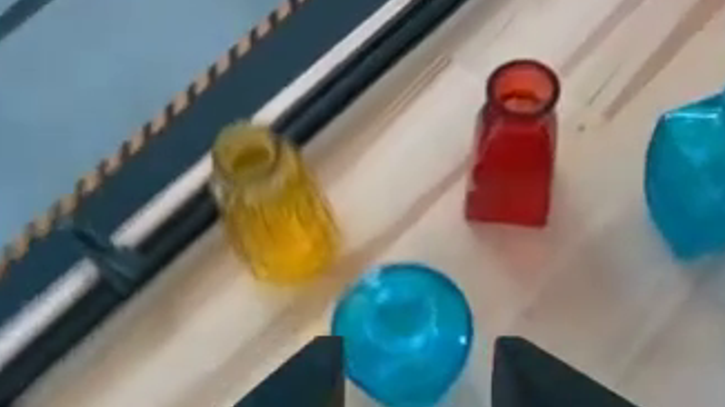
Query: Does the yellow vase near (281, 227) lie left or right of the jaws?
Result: left
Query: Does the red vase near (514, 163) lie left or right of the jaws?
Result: right
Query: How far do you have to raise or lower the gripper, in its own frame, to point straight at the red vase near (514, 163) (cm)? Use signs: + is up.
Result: -3.9
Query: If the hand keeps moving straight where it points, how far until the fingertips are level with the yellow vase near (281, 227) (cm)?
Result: 28.3
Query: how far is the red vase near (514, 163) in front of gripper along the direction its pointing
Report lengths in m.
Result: 0.294
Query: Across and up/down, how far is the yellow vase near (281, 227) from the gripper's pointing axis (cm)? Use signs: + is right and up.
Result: (-5.6, -7.3)
